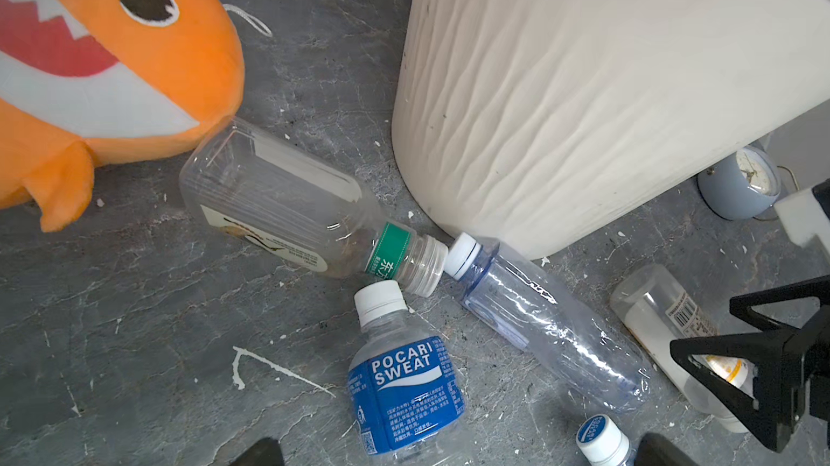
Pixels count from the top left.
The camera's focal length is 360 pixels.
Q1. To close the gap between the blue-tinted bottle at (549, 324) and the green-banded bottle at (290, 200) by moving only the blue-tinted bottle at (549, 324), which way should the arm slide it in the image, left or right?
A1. Left

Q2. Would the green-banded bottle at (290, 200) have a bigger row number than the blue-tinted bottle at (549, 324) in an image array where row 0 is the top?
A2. No

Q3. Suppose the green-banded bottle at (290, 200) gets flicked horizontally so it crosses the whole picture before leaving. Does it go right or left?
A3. Right

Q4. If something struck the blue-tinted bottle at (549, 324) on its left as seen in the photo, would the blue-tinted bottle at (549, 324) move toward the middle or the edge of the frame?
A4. The edge

